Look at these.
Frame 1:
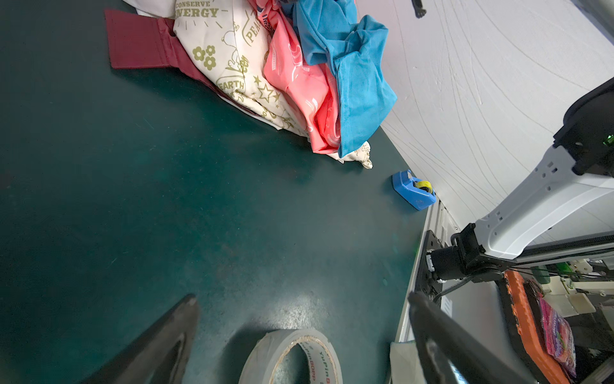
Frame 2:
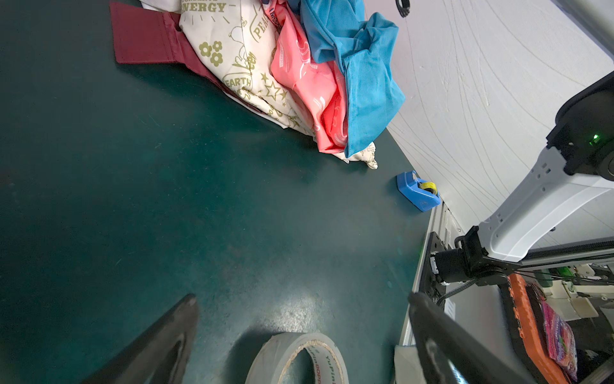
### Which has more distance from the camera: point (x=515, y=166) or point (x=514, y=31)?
point (x=515, y=166)

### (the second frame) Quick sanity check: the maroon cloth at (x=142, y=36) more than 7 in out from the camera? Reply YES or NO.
YES

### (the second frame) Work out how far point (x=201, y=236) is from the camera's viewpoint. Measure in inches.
about 8.9 in

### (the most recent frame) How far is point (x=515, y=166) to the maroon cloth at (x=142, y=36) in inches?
about 33.1 in

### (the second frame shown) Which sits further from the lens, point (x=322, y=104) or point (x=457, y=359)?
point (x=322, y=104)

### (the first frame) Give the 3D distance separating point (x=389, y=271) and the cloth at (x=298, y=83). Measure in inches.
about 13.9 in

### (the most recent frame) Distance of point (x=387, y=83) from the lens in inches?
about 13.2 in

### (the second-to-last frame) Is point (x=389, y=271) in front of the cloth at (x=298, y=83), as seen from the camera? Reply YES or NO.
NO

